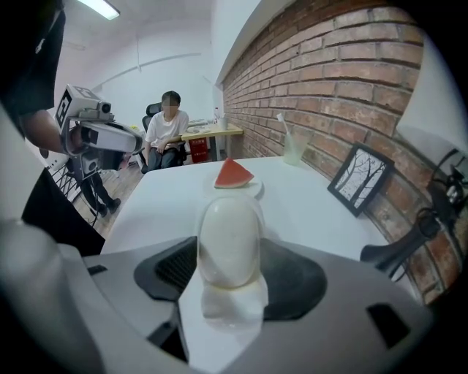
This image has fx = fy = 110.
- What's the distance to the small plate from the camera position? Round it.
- I'd say 26 centimetres.
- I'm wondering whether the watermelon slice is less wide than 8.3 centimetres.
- Yes
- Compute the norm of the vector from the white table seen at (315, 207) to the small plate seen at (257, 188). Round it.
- I get 14 centimetres.
